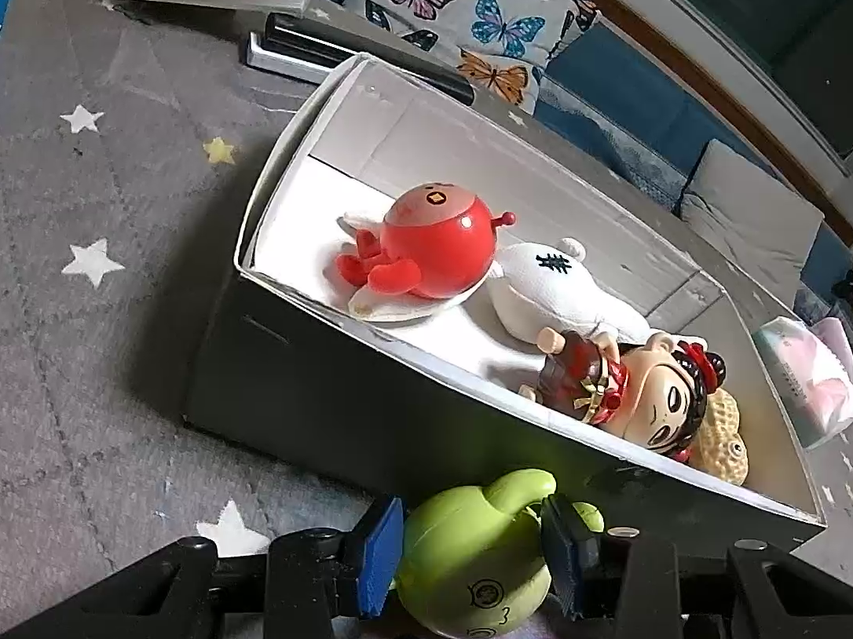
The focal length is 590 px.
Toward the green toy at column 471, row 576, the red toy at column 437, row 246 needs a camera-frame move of 0.5 inches to the right, 4.1 inches down and 2.9 inches back.
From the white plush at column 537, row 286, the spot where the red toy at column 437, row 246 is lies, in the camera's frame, 1.7 inches to the left, 0.4 inches up and 1.8 inches back.
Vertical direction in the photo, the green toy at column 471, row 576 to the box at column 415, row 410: up.
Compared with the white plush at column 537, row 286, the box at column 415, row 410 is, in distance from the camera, closer.
